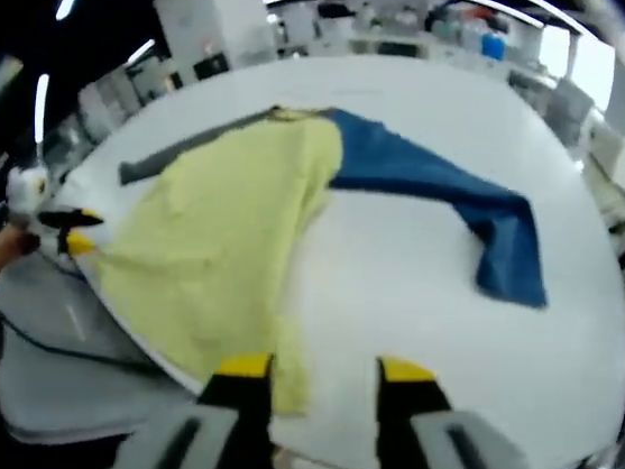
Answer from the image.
Which one's nearer, the spot at <193, 221> or the spot at <184, 388>? Answer in a sentence.
That would be the spot at <184, 388>.
Which one's nearer, the spot at <198, 266> or the spot at <288, 393>? Tell me briefly.
The spot at <288, 393>, I think.
quick check: the spot at <282, 207> or the spot at <483, 136> closer to cam? Tell me briefly.
The spot at <282, 207>.
From where this photo was taken, how far away is the spot at <397, 240>? Tell me briefly.
19.4 cm.
Determine the distance from the spot at <184, 388> to the spot at <397, 240>. Tell me briefly.
22.3 cm
Calculate the distance from the spot at <282, 207> to the spot at <483, 136>. Tell me briefly.
Estimated: 34.5 cm.
